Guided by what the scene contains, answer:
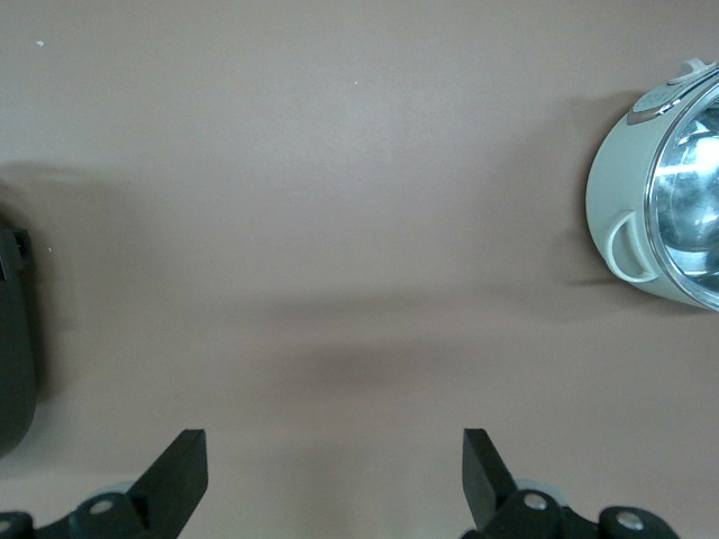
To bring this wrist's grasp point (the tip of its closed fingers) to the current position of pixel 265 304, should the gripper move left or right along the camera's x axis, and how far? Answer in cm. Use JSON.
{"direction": "left", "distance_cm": 11.4}

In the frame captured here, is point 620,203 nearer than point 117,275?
Yes

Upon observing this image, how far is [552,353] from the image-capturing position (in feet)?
1.86

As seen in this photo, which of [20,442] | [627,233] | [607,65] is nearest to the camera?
[627,233]

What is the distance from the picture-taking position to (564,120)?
514 millimetres

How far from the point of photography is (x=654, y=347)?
1.853 feet

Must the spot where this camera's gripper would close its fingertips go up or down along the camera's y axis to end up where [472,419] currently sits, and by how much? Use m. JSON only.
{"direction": "down", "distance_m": 0.133}

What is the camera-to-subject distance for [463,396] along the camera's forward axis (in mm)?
579

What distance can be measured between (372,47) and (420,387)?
16.75 inches

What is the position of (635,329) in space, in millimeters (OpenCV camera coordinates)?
(353, 72, 561)

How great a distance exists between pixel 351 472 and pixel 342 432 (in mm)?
61

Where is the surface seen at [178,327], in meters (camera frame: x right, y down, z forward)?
(-0.241, 0.069, 0.566)

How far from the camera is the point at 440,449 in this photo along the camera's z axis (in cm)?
59.3

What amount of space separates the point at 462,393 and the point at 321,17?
495 mm

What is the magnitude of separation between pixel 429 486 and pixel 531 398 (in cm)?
18.8

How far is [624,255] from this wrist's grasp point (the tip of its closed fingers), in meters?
0.41

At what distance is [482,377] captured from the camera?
57.4 cm

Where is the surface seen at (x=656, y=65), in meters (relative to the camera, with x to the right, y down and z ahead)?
(0.342, -0.243, 0.502)

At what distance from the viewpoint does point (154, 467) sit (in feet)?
0.40

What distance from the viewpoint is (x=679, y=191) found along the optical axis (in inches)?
18.10

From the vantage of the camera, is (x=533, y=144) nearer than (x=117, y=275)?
Yes

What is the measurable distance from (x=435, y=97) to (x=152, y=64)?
335 millimetres

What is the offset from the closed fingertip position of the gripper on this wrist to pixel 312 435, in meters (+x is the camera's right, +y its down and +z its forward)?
(-0.058, 0.157, 0.427)

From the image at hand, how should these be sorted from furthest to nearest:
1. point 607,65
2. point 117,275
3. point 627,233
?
point 117,275
point 607,65
point 627,233

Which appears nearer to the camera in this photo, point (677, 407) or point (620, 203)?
point (620, 203)

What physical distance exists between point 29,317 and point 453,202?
1.858 feet

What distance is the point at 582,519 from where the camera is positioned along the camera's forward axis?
0.349 feet
